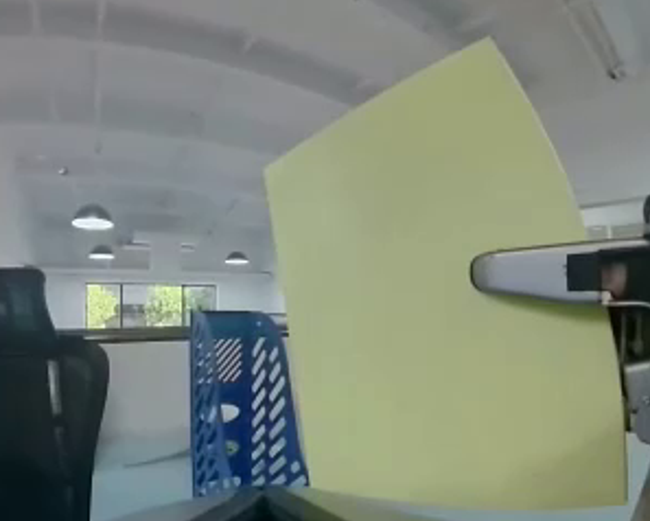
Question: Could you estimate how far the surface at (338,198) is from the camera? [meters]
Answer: Approximately 0.286 m.

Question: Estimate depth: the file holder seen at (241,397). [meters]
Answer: Approximately 0.401 m.

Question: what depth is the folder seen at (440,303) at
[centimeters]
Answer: Approximately 22.4 cm.

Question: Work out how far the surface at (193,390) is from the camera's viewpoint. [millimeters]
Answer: Approximately 345 mm.

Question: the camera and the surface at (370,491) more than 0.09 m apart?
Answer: Yes.

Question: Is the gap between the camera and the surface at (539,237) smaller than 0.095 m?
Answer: No.

